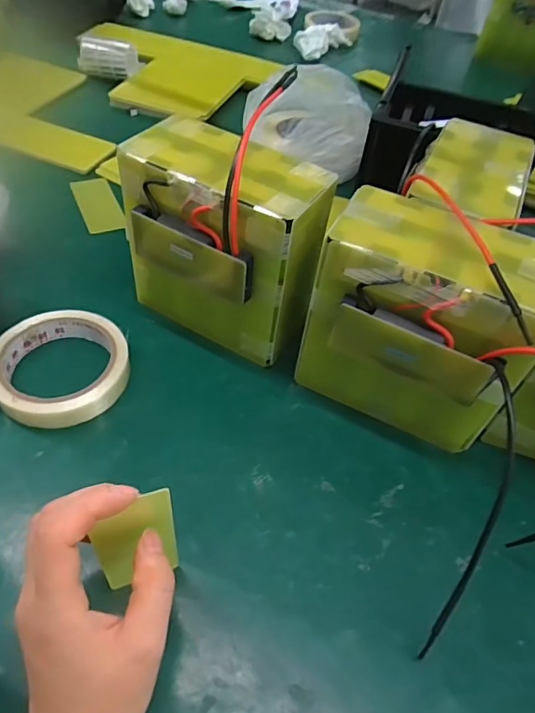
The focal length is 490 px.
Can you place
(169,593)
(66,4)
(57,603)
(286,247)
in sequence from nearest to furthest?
1. (57,603)
2. (169,593)
3. (286,247)
4. (66,4)

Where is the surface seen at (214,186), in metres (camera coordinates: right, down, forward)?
(-0.035, -0.110, 0.319)

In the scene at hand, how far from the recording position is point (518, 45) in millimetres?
823

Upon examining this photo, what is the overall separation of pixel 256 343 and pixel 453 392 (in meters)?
0.154

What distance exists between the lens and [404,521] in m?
0.331

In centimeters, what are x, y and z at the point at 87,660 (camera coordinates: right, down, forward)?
(-7.4, 12.4, 20.2)

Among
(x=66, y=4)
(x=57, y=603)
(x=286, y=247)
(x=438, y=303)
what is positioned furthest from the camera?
(x=66, y=4)

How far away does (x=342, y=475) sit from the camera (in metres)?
0.352

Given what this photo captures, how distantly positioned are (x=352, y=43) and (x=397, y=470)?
0.815 metres

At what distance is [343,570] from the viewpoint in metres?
0.308

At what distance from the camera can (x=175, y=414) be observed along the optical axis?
0.370 metres

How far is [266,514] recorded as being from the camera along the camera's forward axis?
32.8 centimetres

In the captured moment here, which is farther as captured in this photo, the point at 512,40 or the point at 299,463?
the point at 512,40

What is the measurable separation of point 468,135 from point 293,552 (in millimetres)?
341

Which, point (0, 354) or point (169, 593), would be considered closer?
point (169, 593)

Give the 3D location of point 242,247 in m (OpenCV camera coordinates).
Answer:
(-0.017, -0.073, 0.329)

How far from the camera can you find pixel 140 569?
22.5 centimetres

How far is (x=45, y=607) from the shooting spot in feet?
0.655

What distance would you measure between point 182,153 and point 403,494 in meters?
0.282

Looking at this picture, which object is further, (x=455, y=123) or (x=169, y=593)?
(x=455, y=123)

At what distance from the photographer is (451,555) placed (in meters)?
0.323

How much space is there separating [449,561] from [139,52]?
777 mm

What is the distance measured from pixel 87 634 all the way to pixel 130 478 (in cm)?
13.6
